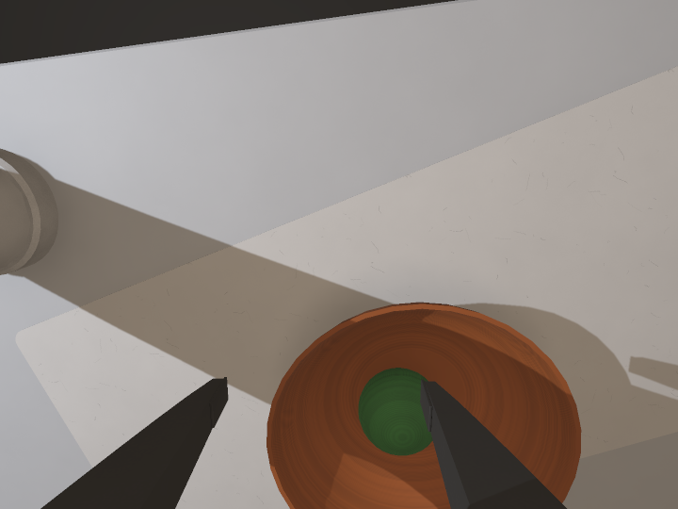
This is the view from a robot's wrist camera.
[request] Say whether the ball at (395, 412) is less than 240mm from the pincer tips. Reply YES or NO.
[reply] YES.
[request] Please check if the fingers are aligned to the bowl at (444, 353) within 47mm. Reply YES or NO.
[reply] NO.
[request] Please tell me if, in the camera image, the end effector must shift up or down to be aimed at pixel (518, 71).
[reply] up
[request] Horizontally speaking, is pixel (518, 71) right of the tool tip? Reply YES or NO.
[reply] YES.
[request] How far must the arm move sideways so the gripper is aligned with pixel (339, 349) (millimeters)? Use signs: + is right.
[reply] 3
